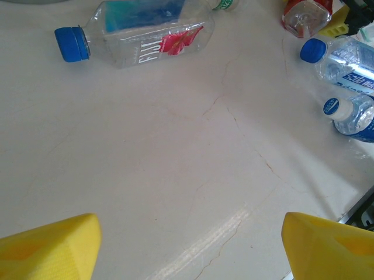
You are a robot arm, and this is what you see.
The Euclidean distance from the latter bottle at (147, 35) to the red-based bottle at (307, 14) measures 24.5 centimeters.
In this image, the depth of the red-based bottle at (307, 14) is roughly 32.3 centimeters.
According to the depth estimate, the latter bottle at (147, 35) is 22.2 centimeters from the camera.
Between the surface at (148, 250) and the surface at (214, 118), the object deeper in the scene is the surface at (214, 118).
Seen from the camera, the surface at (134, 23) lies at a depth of 21.8 centimeters.
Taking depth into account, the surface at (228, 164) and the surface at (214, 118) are 6.0 centimeters apart.
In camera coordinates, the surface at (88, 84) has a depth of 24.0 centimeters.
